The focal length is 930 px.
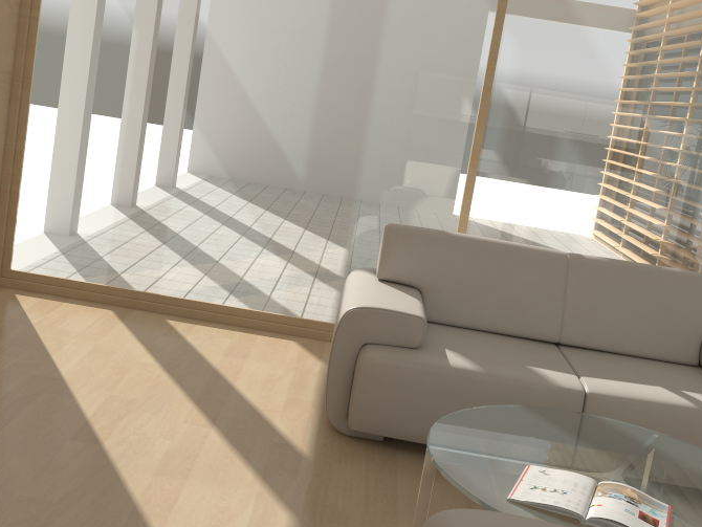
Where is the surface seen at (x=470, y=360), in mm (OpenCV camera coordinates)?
(495, 401, 3887)

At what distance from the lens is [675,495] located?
9.73ft

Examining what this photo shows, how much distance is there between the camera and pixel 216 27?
5115 mm

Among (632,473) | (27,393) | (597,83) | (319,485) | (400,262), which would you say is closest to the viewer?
(632,473)

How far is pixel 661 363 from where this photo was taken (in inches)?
172

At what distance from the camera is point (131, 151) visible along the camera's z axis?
5.26 m

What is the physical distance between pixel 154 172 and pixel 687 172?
2.99 m

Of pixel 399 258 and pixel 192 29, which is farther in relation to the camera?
pixel 192 29

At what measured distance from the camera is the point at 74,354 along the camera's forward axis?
175 inches

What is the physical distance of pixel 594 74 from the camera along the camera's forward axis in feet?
16.7

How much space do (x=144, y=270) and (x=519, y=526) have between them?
3.71 metres

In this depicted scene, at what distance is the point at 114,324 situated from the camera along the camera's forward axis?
503 cm

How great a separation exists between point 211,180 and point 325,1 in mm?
1195

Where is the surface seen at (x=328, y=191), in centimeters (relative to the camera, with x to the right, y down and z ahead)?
(-13, -41, 527)

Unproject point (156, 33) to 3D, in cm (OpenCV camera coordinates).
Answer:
(-109, -129, 513)

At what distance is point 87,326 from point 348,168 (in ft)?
5.46

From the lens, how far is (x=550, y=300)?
4.40 metres

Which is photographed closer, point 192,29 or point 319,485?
point 319,485

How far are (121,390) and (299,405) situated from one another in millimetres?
797

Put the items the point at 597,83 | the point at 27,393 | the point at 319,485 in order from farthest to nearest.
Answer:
the point at 597,83, the point at 27,393, the point at 319,485

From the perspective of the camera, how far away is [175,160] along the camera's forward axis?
5.26 metres

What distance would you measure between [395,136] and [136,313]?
1.78 meters

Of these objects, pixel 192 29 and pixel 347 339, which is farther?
pixel 192 29
